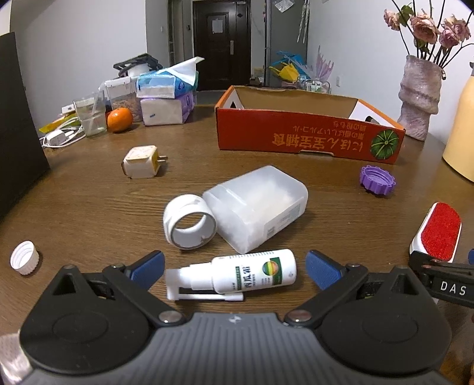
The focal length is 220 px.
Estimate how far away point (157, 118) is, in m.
0.460
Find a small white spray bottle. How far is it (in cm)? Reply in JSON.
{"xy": [229, 276], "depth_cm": 13.5}
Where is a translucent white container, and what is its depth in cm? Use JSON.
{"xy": [257, 203], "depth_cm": 18.7}
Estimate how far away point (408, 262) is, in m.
0.171
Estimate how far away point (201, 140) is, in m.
0.393
